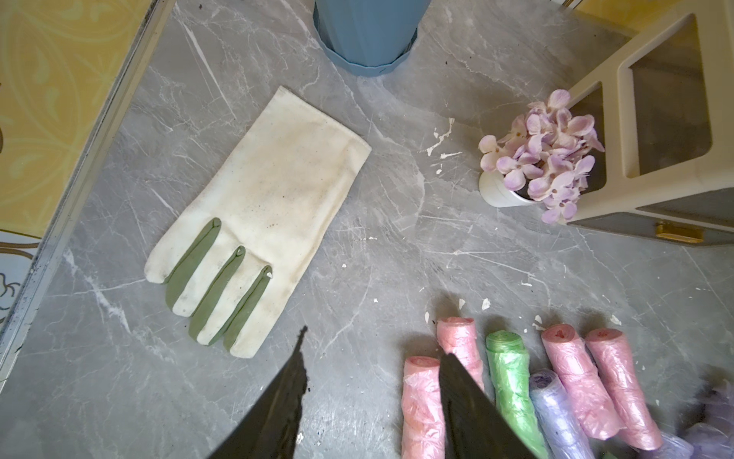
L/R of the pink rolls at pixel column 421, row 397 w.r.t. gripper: Right
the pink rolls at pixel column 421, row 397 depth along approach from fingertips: 3 inches
